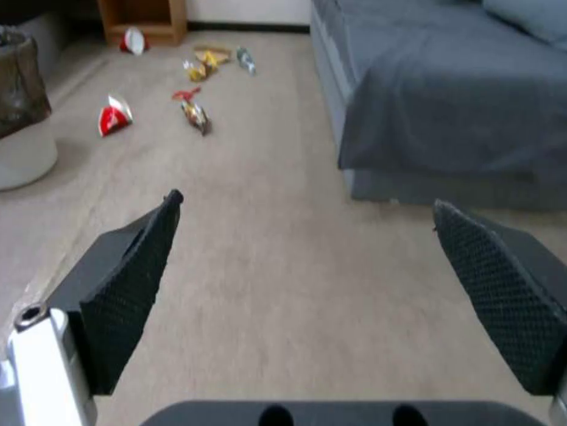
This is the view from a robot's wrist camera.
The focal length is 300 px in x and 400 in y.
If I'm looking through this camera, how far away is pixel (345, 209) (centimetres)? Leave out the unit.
77.6
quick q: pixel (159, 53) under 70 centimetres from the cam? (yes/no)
no
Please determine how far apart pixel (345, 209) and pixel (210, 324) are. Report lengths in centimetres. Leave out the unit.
41.0
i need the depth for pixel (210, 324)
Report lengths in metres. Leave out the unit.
0.544
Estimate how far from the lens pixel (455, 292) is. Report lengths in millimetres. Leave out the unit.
590
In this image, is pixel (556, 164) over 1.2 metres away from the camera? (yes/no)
no
